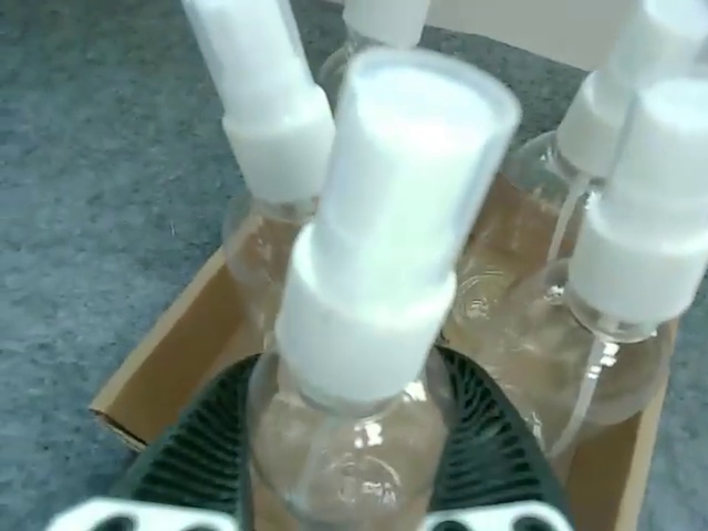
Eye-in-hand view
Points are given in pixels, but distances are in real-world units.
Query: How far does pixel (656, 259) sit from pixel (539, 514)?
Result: 5.0cm
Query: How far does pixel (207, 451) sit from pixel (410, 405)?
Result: 3.6cm
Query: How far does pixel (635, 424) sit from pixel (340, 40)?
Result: 26.7cm
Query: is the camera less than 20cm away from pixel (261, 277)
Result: Yes
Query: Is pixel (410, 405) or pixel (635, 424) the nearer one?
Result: Pixel (410, 405)
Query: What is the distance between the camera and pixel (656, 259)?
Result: 9.1cm
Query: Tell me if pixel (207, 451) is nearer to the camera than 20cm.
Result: Yes
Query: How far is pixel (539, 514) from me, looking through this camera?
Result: 7.4cm
